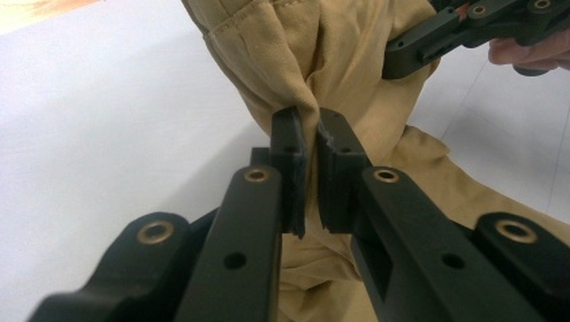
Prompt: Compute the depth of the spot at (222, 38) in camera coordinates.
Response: About 95 mm from the camera.

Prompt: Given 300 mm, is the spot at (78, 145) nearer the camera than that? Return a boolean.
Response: true

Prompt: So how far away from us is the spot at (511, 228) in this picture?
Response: About 61 mm from the camera.

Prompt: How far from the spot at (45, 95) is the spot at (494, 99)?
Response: That's roughly 379 mm.

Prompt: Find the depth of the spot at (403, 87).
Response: The camera is 169 mm from the spot at (403, 87).

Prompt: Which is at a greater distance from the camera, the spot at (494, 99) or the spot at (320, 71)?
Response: The spot at (494, 99) is further away.

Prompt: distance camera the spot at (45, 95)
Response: Close to 194 mm.

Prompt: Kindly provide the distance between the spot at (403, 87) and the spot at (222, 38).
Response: Estimated: 116 mm.

